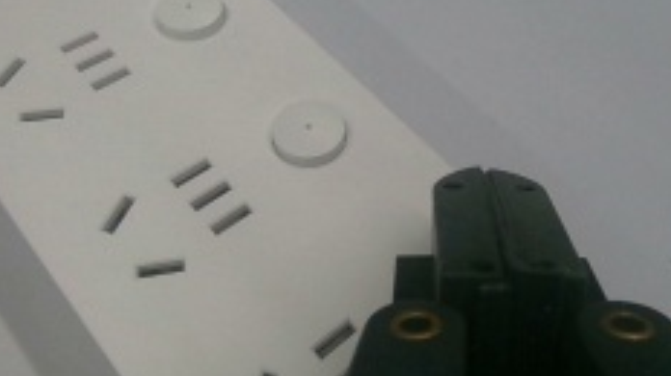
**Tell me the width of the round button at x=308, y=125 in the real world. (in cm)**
Around 1.4 cm, I'd say.

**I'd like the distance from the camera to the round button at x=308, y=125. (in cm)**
Roughly 12.3 cm from the viewpoint.

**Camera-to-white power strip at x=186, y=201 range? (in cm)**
11.2 cm.

